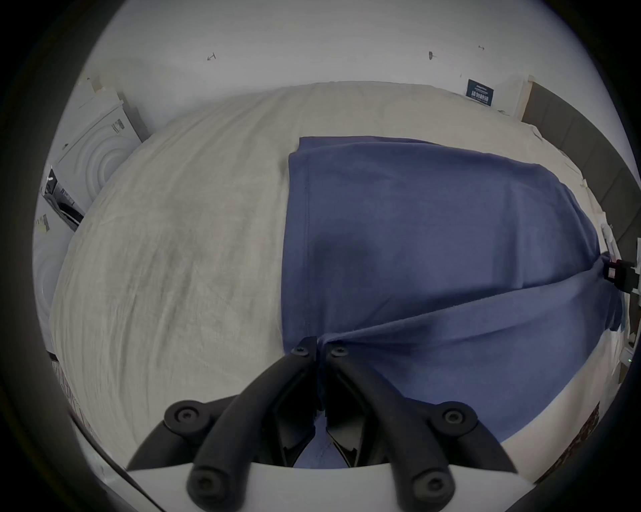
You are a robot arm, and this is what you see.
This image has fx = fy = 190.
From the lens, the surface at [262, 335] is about 11.6 centimetres away.
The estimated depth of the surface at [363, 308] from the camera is 11.8 centimetres.
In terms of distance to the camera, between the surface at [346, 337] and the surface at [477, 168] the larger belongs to the surface at [477, 168].
